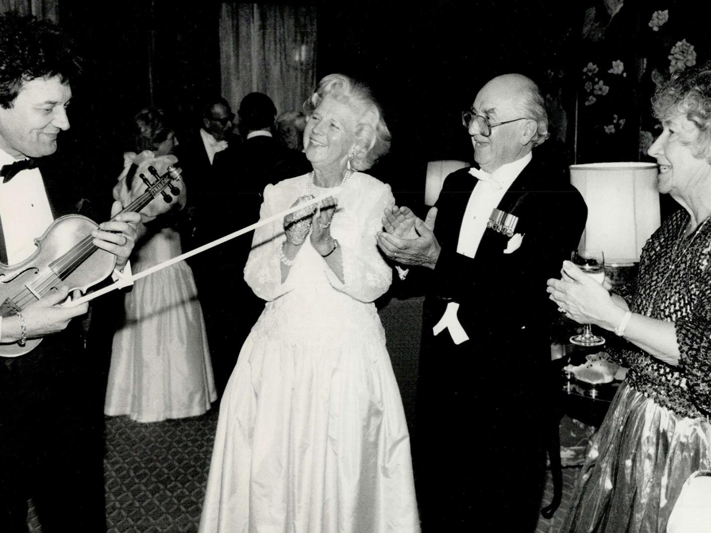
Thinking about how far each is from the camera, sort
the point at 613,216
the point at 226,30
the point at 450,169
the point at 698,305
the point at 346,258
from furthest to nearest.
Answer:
the point at 226,30
the point at 450,169
the point at 613,216
the point at 346,258
the point at 698,305

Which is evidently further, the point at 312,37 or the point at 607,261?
the point at 312,37

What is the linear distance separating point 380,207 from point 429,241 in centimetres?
25

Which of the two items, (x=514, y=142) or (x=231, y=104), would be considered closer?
(x=514, y=142)

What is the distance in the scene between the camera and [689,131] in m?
1.74

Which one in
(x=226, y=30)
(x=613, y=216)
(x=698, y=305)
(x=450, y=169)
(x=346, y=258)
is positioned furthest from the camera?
(x=226, y=30)

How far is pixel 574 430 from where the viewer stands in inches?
152

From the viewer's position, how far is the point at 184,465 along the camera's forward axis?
3.44 m

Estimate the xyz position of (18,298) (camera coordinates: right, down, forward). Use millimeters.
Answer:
(-923, 88, 1869)

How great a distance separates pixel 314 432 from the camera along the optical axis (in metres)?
2.30

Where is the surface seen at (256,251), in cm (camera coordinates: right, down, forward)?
(-35, -5, 241)

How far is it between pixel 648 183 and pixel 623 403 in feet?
5.16

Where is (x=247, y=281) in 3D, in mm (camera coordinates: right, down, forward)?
(-381, 51, 2394)

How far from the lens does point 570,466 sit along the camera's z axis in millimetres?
3471

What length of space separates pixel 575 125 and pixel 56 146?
3.83m

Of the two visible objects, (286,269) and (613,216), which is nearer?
(286,269)

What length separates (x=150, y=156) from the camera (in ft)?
12.3

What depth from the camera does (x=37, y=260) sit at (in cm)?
190

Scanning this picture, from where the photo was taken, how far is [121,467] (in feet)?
11.3

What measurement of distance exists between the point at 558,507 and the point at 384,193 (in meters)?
1.76

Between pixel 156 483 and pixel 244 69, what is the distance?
6.80m

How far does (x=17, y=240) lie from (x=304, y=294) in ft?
2.92

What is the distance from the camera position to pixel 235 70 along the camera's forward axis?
8.94m
